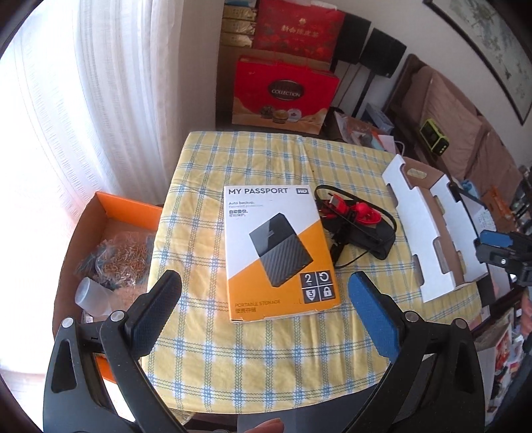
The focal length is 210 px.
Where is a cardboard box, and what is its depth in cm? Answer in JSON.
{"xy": [278, 257], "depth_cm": 18.4}
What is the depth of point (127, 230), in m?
0.34
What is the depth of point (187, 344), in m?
0.16
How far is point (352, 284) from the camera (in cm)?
10.2
